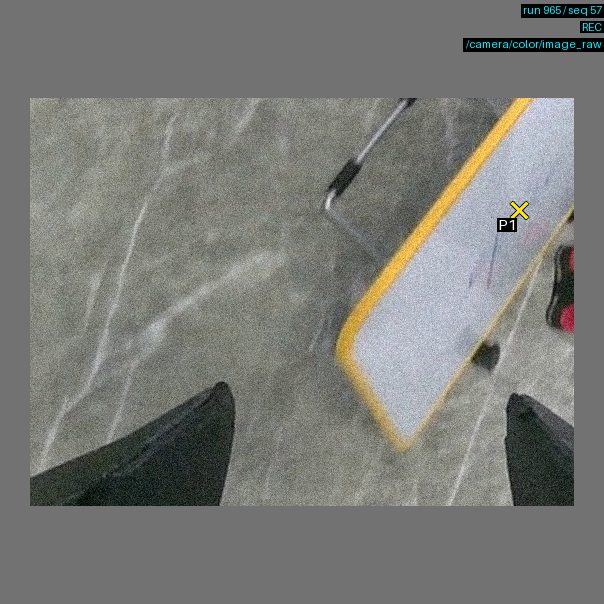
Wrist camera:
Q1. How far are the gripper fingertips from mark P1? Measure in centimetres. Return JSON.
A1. {"estimate_cm": 26.2}

